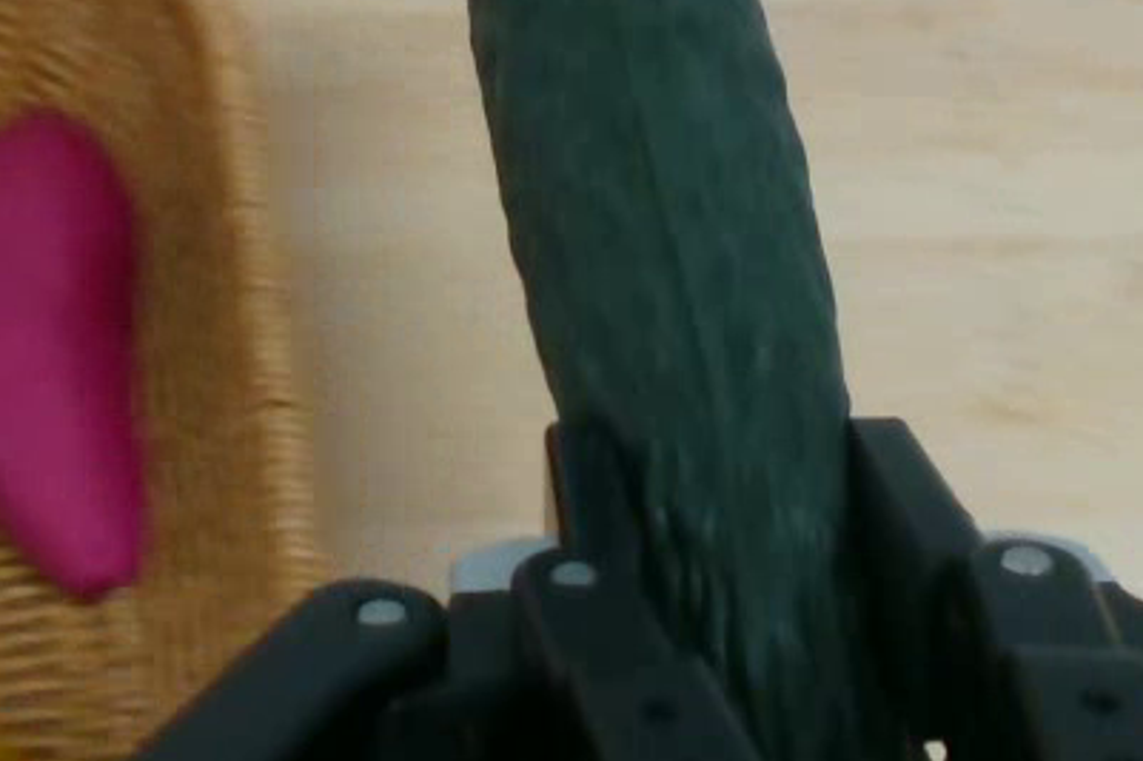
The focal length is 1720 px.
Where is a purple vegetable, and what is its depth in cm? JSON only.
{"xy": [35, 255], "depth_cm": 37.0}
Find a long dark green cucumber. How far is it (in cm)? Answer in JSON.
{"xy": [651, 155], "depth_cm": 18.6}
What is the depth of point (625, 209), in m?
0.186
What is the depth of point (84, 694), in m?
0.364
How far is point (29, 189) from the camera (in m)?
0.378
